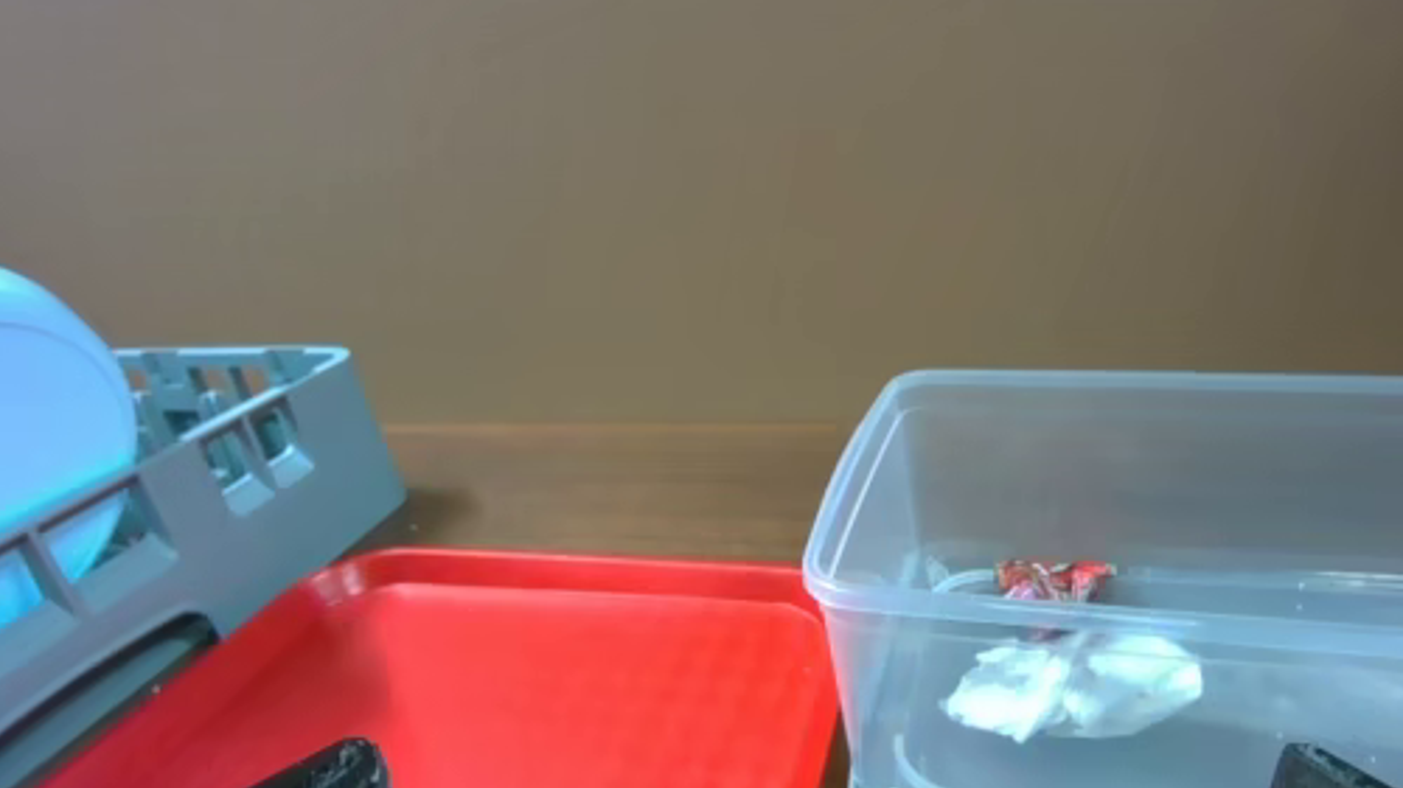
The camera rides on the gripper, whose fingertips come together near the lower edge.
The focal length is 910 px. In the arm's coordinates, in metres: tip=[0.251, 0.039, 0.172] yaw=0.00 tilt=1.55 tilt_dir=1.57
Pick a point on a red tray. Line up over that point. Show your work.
Red tray: pixel (590, 696)
Where the gripper would land: below the image
Offset right in the image ≈ -0.117 m
Offset up in the image ≈ 0.234 m
Image right, in the arm's axes = (cos(yaw), sin(yaw)) = (cos(0.00), sin(0.00)) = (1.000, 0.000)
Image up, in the arm's axes = (-sin(yaw), cos(yaw)) = (0.000, 1.000)
Move = offset right × image right + offset up × image up = -0.117 × (1.000, 0.000) + 0.234 × (0.000, 1.000) = (-0.117, 0.234) m
Goal = tip + move = (0.251, 0.039) + (-0.117, 0.234) = (0.134, 0.273) m
Length of the move = √((-0.117)² + 0.234²) = 0.262 m
Already lined up (within 0.02 m)? 0.262 ≥ 0.02, so no
